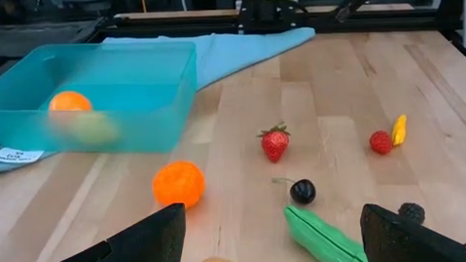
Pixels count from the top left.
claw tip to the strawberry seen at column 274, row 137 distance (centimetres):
25.5
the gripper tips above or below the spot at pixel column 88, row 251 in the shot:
above
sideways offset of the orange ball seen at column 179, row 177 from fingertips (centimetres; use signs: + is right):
-7.1
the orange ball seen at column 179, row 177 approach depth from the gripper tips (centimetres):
18.3
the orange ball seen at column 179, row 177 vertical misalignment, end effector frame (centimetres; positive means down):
5.9
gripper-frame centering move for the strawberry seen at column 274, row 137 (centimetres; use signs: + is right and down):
[2.6, 3.8]
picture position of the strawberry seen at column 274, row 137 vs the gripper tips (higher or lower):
higher
